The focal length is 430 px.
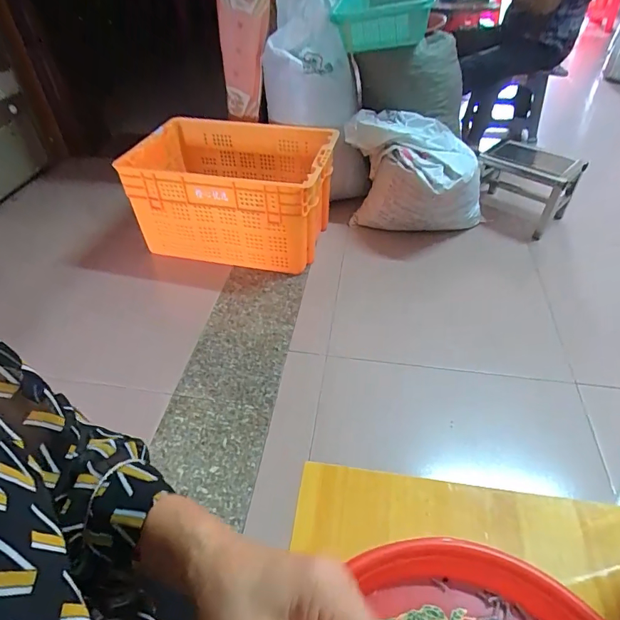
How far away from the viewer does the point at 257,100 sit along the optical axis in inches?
57.31

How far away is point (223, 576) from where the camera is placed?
0.215m

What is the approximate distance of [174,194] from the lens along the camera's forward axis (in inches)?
48.73

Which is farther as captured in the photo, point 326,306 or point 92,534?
point 326,306

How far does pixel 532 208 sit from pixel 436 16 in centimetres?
86.5

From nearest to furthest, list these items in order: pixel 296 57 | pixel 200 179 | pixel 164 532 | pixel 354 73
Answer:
pixel 164 532 < pixel 200 179 < pixel 296 57 < pixel 354 73

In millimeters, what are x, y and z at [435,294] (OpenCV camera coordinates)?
(466, -57, 1587)

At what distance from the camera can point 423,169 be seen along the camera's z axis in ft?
4.694

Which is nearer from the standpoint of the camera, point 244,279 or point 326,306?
point 244,279

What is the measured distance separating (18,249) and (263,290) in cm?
104.9

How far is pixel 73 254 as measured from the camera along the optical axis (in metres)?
1.678

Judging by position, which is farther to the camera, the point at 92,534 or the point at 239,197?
the point at 239,197

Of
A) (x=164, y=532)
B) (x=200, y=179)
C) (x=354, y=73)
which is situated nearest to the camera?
(x=164, y=532)

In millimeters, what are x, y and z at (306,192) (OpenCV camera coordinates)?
(-11, -326, 1177)

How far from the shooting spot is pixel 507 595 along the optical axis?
0.943 ft

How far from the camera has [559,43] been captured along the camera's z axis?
1.754 metres

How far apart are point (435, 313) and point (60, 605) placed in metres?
1.533

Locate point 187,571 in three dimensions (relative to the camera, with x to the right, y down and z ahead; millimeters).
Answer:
(-68, 146, 237)

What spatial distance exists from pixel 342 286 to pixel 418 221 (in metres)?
0.365

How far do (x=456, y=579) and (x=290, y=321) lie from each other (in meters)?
0.969

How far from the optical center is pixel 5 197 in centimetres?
166.2

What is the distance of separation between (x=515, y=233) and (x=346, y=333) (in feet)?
2.450

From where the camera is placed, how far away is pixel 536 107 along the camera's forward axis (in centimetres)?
236.7
